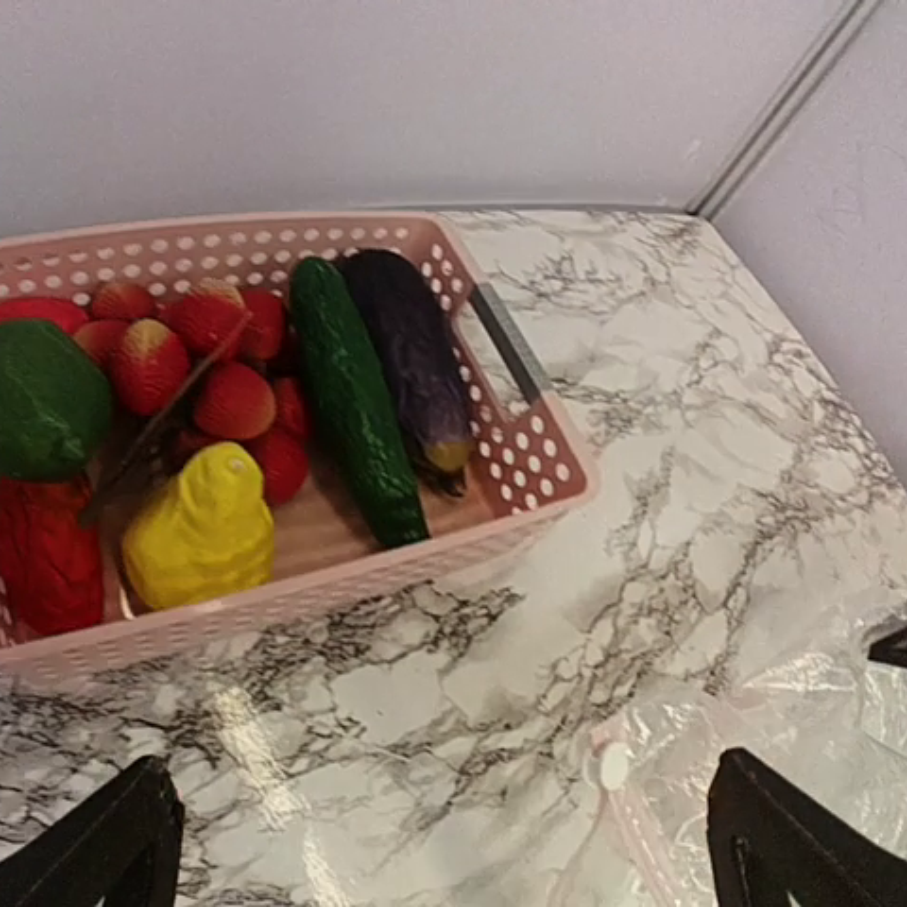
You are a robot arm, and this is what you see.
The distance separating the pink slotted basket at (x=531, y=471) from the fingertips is 258 mm.
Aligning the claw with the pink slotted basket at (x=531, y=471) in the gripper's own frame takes 49 mm to the right and 58 mm down.
